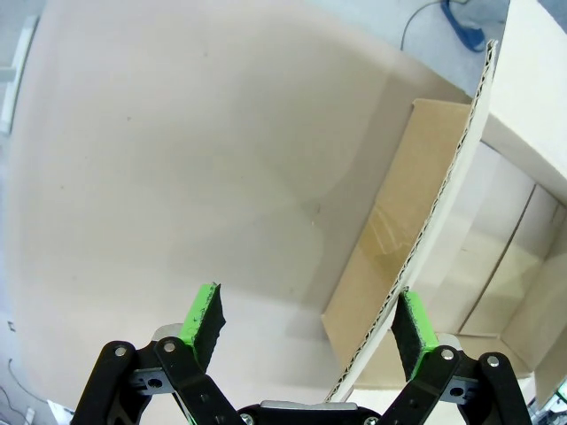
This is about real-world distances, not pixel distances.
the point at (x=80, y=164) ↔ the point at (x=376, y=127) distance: 28 centimeters
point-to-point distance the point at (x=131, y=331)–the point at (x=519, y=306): 57 centimeters
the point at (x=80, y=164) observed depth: 26 centimeters
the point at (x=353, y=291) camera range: 30 centimeters
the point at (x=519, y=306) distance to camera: 41 centimeters
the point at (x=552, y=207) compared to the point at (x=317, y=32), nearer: the point at (x=317, y=32)
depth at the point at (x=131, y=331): 33 centimeters
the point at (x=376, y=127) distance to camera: 28 centimeters
